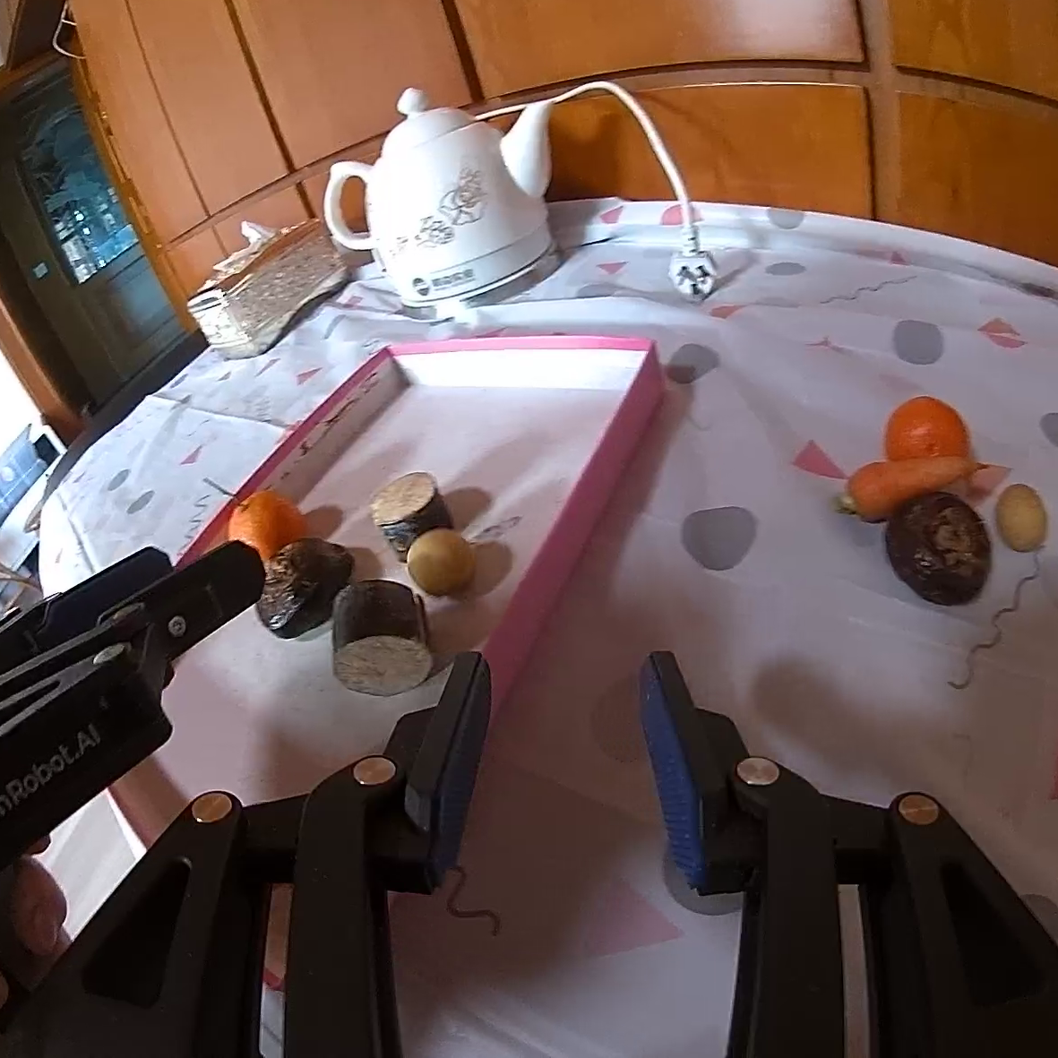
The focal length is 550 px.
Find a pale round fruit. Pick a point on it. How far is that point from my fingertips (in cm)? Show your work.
Where the fingertips would meet: pixel (568, 671), depth ≈ 12.9 cm
Pale round fruit: pixel (439, 558), depth ≈ 20.0 cm
Forward = object depth - fingertip depth = 20.0 - 12.9 = 7.1 cm
Right of the fingertips ≈ -4.7 cm
Down from the fingertips ≈ -2.2 cm
Total distance = sqrt(forward^2 + right^2 + down^2) = sqrt(7.1^2 + (-4.7)^2 + (-2.2)^2) = 8.8 cm
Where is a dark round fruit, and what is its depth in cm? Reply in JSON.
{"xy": [936, 542], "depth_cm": 16.0}
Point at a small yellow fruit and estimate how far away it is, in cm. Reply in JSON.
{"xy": [1021, 518], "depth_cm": 16.2}
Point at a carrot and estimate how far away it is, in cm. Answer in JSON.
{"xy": [881, 485], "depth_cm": 18.4}
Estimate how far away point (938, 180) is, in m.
0.29
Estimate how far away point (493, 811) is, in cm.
15.1
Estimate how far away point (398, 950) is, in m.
0.12
